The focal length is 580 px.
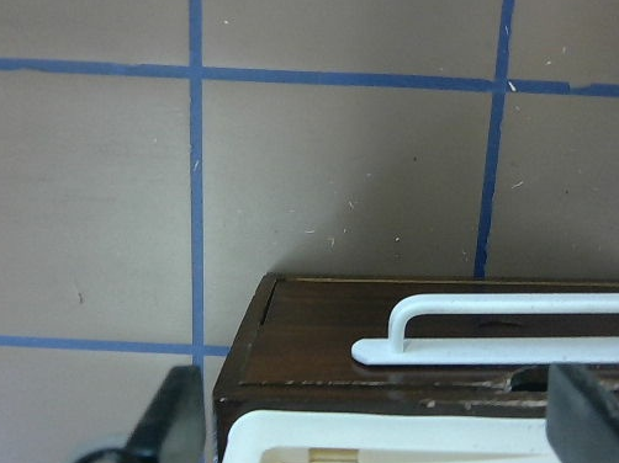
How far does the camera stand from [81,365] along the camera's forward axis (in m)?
0.520

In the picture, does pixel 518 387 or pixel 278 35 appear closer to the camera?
pixel 518 387

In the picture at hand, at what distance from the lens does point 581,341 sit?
0.327m

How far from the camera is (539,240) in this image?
0.471 m

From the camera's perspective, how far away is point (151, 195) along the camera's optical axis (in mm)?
482

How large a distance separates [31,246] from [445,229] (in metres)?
0.349

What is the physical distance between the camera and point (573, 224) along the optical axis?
1.531 feet

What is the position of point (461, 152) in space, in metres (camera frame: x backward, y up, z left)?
(-0.459, 0.064, -0.122)

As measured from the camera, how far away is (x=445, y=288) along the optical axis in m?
0.454

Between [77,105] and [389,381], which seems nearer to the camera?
[389,381]

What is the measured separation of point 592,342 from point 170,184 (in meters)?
0.333

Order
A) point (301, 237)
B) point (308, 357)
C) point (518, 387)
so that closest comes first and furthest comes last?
point (518, 387) < point (308, 357) < point (301, 237)

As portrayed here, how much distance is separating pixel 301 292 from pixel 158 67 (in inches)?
8.26

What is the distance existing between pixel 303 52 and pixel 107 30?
0.153 meters

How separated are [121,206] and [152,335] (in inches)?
4.57

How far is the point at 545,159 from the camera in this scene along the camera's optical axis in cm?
45.6

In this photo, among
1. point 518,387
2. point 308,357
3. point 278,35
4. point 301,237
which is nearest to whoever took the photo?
point 518,387

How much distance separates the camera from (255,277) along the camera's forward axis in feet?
1.617

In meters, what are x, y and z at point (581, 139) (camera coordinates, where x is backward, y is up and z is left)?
(-0.451, 0.073, -0.217)

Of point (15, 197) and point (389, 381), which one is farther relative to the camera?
point (15, 197)

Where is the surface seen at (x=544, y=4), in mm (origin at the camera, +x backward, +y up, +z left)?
(-430, 173, -178)

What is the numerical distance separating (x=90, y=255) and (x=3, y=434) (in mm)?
197

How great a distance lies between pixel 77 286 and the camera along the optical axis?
504mm
